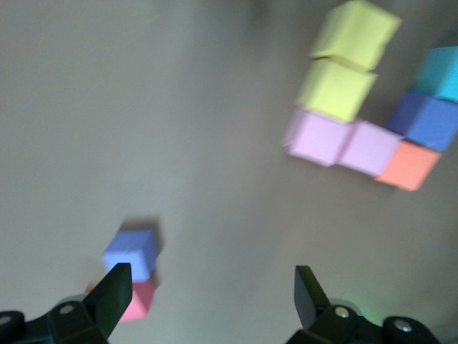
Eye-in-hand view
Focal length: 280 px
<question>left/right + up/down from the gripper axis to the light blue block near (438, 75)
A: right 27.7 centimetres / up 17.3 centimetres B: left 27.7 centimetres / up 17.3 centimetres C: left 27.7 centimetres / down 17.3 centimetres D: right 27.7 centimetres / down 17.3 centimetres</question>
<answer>A</answer>
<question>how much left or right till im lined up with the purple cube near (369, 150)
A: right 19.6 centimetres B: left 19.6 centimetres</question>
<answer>A</answer>
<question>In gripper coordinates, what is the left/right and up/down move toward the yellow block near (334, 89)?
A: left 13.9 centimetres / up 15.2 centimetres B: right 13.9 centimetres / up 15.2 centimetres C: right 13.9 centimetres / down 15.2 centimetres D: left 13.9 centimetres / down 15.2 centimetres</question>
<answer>B</answer>
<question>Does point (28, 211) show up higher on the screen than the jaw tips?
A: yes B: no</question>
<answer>A</answer>
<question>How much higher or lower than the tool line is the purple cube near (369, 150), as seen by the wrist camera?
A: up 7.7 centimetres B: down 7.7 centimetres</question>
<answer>A</answer>
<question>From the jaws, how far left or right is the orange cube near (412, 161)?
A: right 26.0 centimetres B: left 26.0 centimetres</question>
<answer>A</answer>
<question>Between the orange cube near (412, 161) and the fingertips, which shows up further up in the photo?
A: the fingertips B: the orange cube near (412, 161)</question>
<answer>B</answer>
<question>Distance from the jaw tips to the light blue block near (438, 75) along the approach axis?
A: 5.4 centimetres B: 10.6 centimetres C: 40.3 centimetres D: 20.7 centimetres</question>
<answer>D</answer>
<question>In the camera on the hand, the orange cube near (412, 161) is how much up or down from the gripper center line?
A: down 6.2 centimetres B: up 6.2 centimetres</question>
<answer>B</answer>
